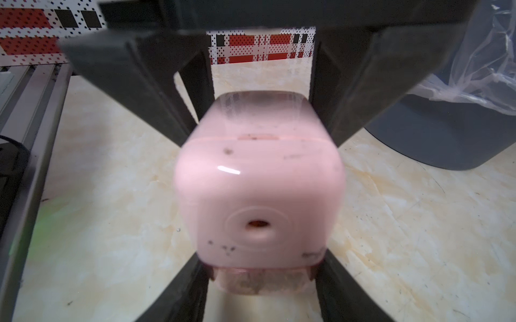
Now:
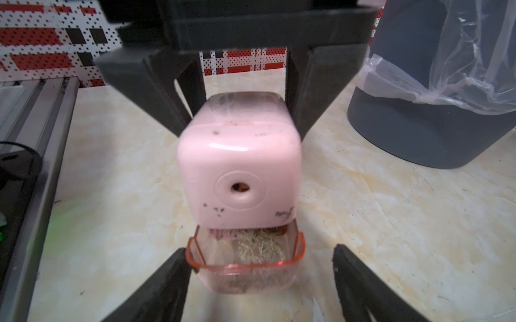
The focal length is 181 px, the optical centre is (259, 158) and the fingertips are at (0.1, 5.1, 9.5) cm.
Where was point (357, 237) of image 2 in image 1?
[366, 243]
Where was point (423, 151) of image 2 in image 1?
[435, 152]
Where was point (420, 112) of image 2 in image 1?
[434, 109]
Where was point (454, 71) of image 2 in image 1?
[480, 65]
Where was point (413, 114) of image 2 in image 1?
[426, 111]
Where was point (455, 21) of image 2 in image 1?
[487, 9]
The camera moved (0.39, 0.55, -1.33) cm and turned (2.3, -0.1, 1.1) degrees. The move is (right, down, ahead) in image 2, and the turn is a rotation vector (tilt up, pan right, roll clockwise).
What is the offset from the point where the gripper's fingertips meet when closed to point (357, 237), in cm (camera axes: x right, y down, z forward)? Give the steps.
Match in image 1: (366, 243)
Lens distortion: small
Without the rotation = (366, 243) rotated by (-2.3, 0.1, -1.1) degrees = (370, 250)
Parallax in x = 370 - 357 = 13 px
Pixels from centre = 370 - 259 = 111 px
Depth = (focal length × move right - pixels from centre × move ahead) / parallax = (181 × 0.39 - 111 × (-1.33)) / 13 = (70.59 - (-147.63)) / 13 = 218.22 / 13 = 16.8 cm
Right of the camera ≈ 9.1 cm
Down from the camera ≈ 6.8 cm
Offset = (right, down, depth) - fingertips = (9.1, 6.8, 16.8) - (0.1, 5.1, 9.5) = (9.0, 1.7, 7.3) cm
Would closing now pinch that exact spot? no
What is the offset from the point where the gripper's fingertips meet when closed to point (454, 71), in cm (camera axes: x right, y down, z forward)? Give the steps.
Match in image 1: (480, 65)
Lens distortion: small
Without the rotation = (480, 65) rotated by (-2.3, 0.1, -1.1) degrees = (475, 70)
Parallax in x = 475 - 454 = 21 px
Pixels from centre = 475 - 259 = 216 px
Depth = (focal length × move right - pixels from centre × move ahead) / parallax = (181 × 0.39 - 216 × (-1.33)) / 21 = (70.59 - (-287.28)) / 21 = 357.87 / 21 = 17.0 cm
Right of the camera ≈ 18.3 cm
Down from the camera ≈ -7.7 cm
Offset = (right, down, depth) - fingertips = (18.3, -7.7, 17.0) - (0.1, 5.1, 9.5) = (18.2, -12.8, 7.5) cm
Would closing now pinch that exact spot? no
